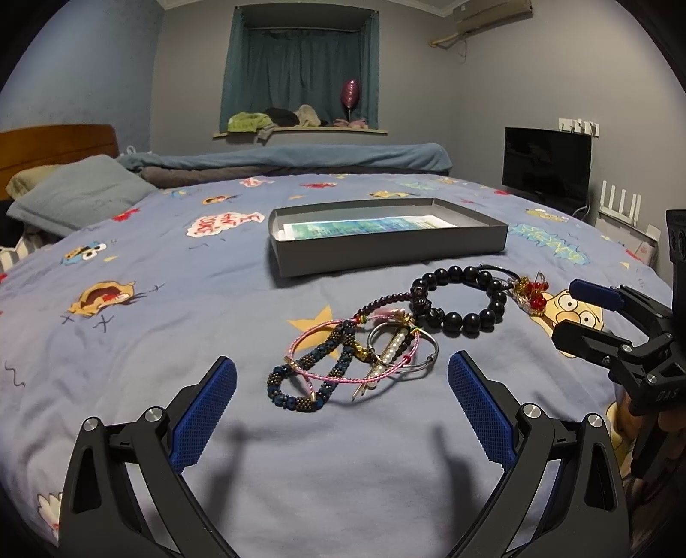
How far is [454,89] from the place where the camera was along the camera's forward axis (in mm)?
1956

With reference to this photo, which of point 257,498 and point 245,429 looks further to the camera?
point 245,429

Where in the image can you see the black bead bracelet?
[463,301]

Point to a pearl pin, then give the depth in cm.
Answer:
(388, 356), 16.3 cm

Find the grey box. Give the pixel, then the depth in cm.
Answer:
[386,253], 26.0 cm

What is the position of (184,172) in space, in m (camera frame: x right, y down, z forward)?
(-0.760, -0.531, 1.015)

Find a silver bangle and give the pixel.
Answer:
(425, 348)

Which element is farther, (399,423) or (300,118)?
(300,118)

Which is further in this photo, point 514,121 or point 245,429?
point 514,121

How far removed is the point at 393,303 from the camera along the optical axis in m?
0.211

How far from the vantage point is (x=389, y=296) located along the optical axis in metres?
0.211

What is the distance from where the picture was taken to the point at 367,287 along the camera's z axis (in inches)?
9.13

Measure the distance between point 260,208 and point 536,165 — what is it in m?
1.648

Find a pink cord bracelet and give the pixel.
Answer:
(343, 378)

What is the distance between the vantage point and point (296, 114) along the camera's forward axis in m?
2.219

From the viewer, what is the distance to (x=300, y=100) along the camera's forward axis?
2.360m

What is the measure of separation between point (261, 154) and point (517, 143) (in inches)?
63.06

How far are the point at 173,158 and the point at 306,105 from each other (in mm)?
1855

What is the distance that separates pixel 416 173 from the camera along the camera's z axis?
4.162ft

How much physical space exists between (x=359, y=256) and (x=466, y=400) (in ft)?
0.603

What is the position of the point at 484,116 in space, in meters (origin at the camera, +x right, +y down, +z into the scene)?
(1.219, -1.444, 1.708)

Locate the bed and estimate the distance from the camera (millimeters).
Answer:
(129, 344), 145 millimeters

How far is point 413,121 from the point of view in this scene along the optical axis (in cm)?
220.8
